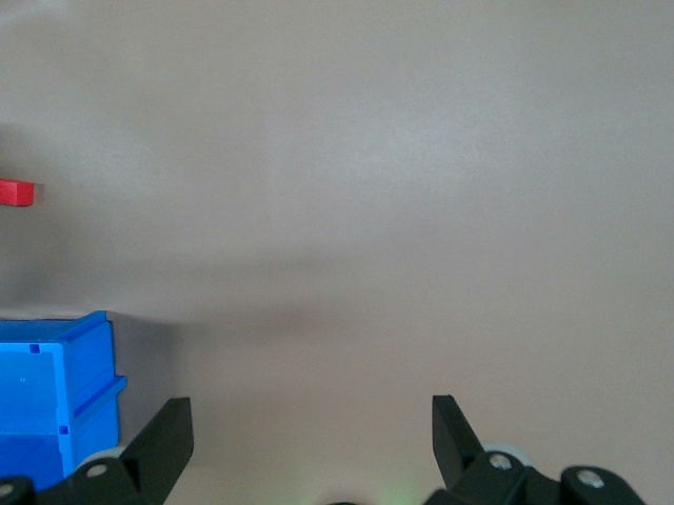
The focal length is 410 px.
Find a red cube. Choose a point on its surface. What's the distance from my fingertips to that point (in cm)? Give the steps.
Where the fingertips would meet: at (312, 402), depth: about 16.4 cm
Red cube: at (16, 192), depth: about 61.8 cm
Ahead = object depth - fingertip depth = 61.8 - 16.4 = 45.4 cm
Right of the fingertips: about -48.5 cm
Down from the fingertips: about -15.5 cm
Straight-line distance = sqrt(ahead^2 + right^2 + down^2) = sqrt(45.4^2 + (-48.5)^2 + (-15.5)^2) = 68.2 cm
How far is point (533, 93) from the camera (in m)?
0.62
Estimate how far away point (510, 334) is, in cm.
67.3
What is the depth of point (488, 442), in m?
0.70
